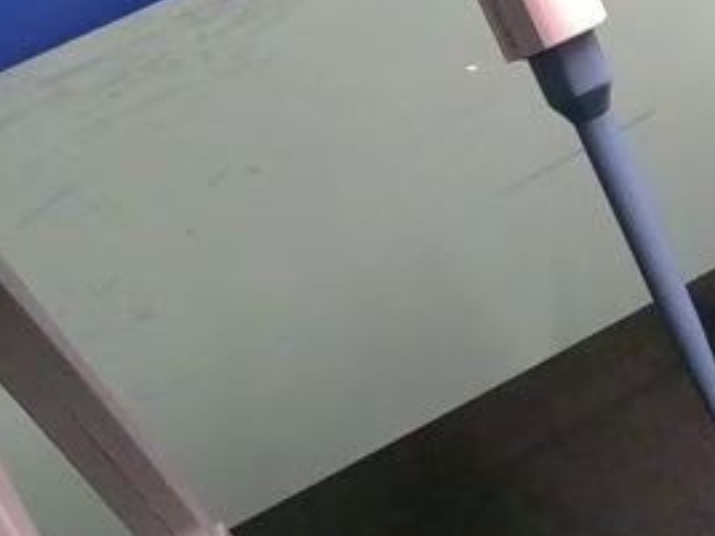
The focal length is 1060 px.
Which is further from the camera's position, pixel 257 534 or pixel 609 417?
pixel 257 534

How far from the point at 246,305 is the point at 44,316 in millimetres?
369

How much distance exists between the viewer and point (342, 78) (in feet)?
2.233

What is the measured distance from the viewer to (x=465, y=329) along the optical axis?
2.483 ft

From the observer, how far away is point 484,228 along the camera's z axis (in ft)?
2.403

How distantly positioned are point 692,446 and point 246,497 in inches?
18.69

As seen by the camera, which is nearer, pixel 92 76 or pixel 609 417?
pixel 609 417

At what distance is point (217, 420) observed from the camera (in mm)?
745

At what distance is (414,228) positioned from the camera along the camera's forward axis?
2.368 feet

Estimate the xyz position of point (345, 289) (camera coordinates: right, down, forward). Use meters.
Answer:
(-0.006, 0.014, 0.729)

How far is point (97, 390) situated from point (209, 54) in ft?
1.122

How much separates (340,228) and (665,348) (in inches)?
13.42

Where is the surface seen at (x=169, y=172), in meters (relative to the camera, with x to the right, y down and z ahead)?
(-0.116, -0.061, 0.681)

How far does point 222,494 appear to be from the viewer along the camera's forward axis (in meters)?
0.767

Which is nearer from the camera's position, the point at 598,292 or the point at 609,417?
the point at 609,417

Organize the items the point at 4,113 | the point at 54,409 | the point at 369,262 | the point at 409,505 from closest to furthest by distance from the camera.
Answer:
the point at 54,409
the point at 409,505
the point at 4,113
the point at 369,262

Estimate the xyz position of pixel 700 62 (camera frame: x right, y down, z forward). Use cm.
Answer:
(25.1, -15.1, 74.0)

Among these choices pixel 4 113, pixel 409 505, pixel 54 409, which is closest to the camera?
pixel 54 409

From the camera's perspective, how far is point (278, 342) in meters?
0.734

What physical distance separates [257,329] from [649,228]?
50.5 cm

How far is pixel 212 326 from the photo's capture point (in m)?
0.722

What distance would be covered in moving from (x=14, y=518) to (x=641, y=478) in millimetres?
193

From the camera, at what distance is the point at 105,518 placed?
75.2cm
